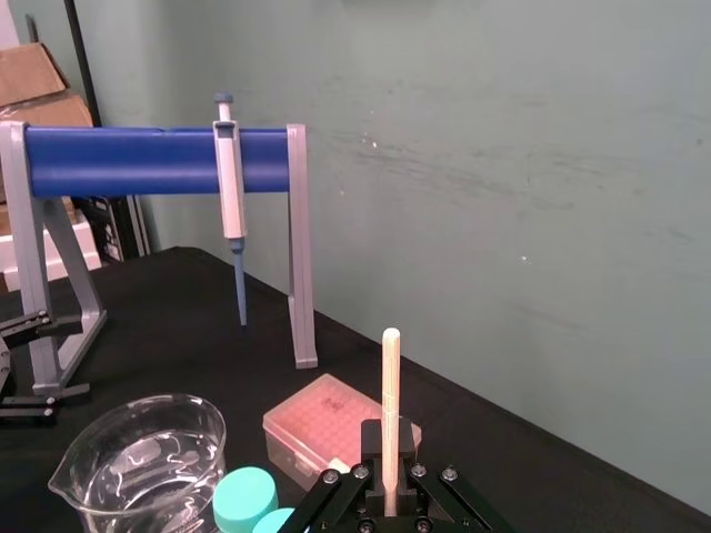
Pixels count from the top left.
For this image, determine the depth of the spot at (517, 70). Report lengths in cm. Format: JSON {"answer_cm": 61.9}
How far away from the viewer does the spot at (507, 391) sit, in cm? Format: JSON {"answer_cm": 80.2}
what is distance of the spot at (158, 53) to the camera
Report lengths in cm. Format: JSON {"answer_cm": 123.8}
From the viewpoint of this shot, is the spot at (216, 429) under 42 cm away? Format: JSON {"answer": true}
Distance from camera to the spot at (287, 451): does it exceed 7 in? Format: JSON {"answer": true}
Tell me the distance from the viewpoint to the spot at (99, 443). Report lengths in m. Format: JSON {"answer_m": 0.286}
